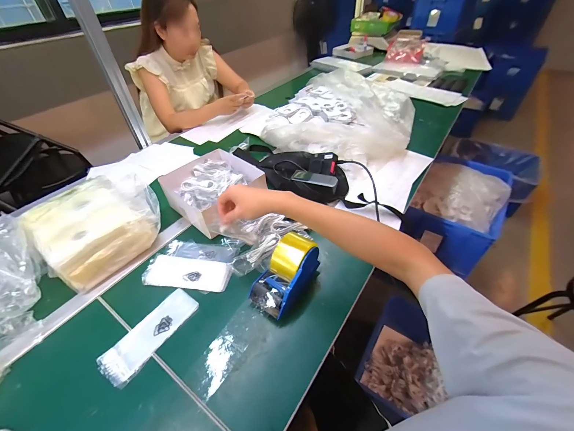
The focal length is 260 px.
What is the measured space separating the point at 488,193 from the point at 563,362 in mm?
1153

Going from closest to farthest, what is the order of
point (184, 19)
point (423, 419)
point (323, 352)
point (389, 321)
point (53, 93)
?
point (423, 419) < point (323, 352) < point (184, 19) < point (389, 321) < point (53, 93)

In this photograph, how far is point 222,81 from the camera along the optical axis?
1354 mm

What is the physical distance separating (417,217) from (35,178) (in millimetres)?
1896

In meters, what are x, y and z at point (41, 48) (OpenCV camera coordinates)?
(-1.285, -0.873, 1.361)

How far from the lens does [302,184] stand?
2.290ft

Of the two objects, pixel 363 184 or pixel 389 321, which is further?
pixel 389 321

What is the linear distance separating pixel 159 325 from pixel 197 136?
772 millimetres

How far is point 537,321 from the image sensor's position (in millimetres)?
1339

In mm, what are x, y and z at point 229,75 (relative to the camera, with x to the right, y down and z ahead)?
(-296, -717, 1336)

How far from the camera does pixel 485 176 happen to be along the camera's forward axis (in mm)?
1159

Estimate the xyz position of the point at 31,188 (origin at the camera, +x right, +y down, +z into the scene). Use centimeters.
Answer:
(-131.5, -13.9, 133.7)

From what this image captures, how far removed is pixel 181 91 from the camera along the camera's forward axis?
1.230m

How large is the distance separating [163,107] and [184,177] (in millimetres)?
606

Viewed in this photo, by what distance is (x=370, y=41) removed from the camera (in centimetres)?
186.5

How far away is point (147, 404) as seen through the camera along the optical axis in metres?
0.409

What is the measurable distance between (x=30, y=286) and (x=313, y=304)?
1.720 ft

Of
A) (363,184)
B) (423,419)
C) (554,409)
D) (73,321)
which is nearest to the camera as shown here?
(554,409)

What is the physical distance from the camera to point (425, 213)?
43.27 inches

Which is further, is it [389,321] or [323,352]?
[389,321]

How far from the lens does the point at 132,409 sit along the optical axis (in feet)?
1.328

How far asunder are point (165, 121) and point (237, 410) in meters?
1.070

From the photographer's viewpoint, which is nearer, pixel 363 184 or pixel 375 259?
pixel 375 259
